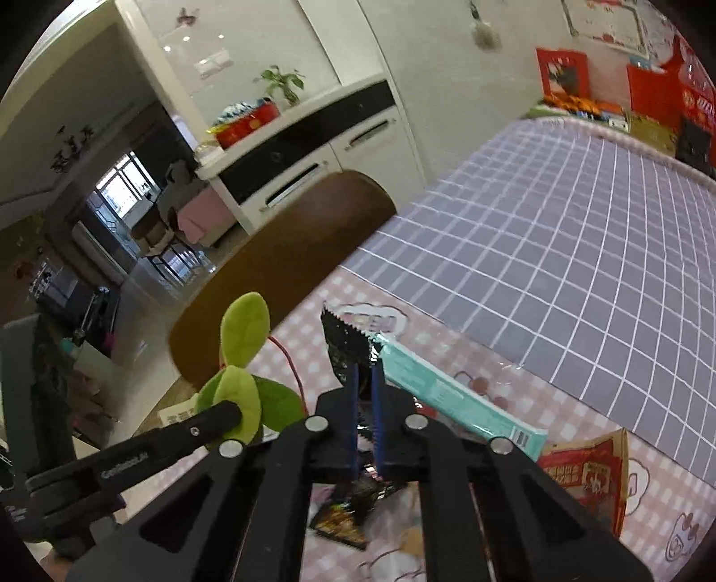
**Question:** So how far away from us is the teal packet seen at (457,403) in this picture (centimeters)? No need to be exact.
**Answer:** 13 cm

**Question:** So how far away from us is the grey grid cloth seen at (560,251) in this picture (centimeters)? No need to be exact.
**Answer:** 25 cm

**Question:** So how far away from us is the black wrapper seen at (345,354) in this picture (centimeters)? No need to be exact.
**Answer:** 13 cm

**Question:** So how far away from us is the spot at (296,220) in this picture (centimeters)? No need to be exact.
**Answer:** 40 cm

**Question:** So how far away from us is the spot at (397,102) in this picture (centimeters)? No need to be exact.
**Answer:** 104 cm

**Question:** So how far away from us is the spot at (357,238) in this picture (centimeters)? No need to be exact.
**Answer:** 44 cm

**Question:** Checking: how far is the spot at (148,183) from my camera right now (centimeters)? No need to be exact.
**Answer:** 400 cm

